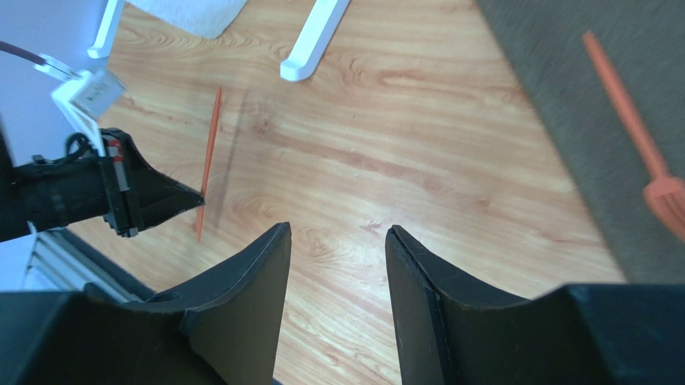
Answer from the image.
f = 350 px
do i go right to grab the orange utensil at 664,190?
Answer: yep
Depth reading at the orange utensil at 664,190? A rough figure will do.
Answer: 25 centimeters
